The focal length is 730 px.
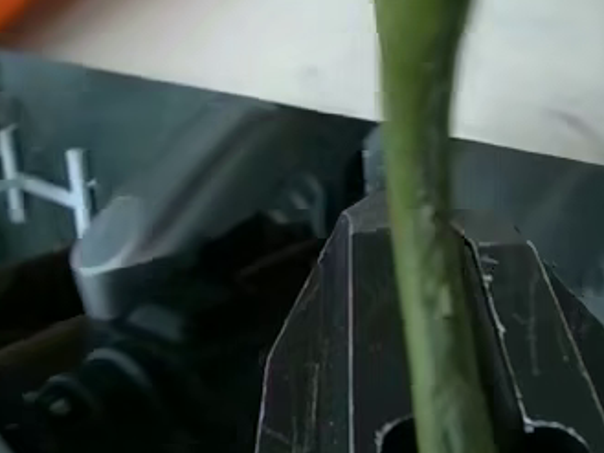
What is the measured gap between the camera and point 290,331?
0.227ft

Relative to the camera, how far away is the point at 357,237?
0.242 feet

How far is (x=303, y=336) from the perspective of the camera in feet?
0.223

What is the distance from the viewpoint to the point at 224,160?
0.500 m

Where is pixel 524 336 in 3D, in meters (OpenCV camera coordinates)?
(0.020, 0.010, 0.064)

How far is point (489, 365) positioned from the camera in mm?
63

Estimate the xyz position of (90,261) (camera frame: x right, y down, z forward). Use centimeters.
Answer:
(-13.2, 2.1, 47.4)

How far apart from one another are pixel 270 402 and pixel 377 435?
0.034 feet

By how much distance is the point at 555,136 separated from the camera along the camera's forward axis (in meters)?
0.131

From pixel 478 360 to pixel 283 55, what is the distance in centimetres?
12.2

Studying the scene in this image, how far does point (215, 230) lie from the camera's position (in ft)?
1.597

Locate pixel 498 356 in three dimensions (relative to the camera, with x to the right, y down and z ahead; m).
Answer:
(0.017, 0.011, 0.063)

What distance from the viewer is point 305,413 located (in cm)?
6.2

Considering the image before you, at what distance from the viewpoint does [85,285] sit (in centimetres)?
47.2
